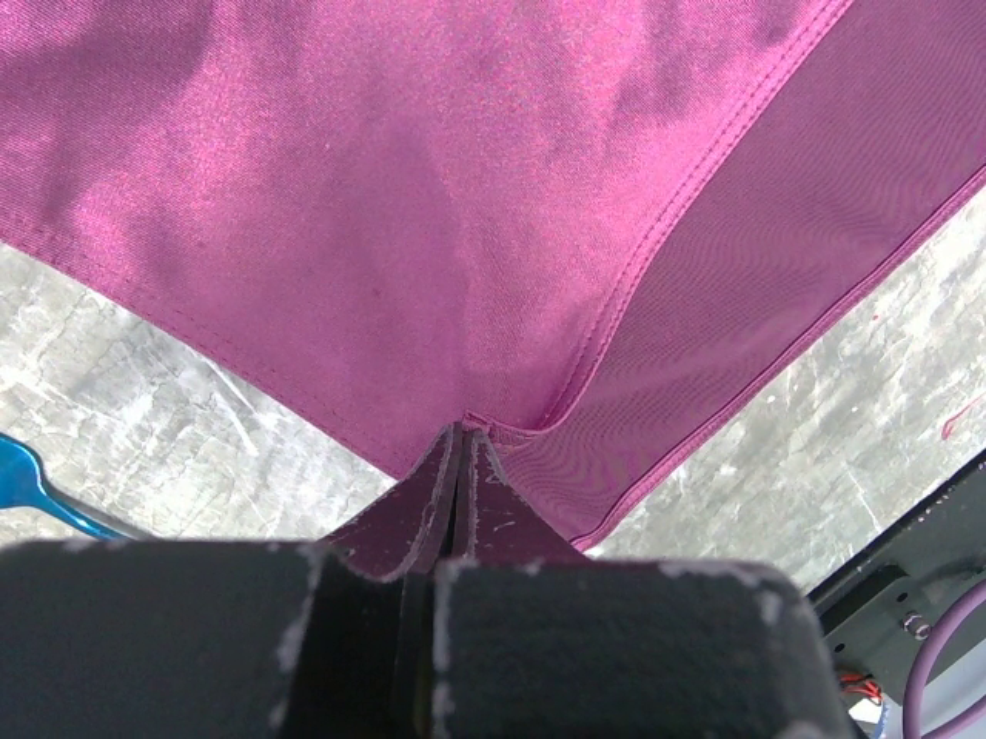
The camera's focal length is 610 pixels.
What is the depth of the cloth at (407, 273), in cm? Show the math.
Physical span ≈ 26.9 cm
Opposite edges: (68, 273), (886, 273)
Span in the image = 886 − 68 = 818 px
Depth = focal length × physical span / span in the image = 610 × 26.9 / 818 = 20.1 cm
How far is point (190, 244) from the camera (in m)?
0.159
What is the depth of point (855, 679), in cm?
31.8
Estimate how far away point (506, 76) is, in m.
0.163
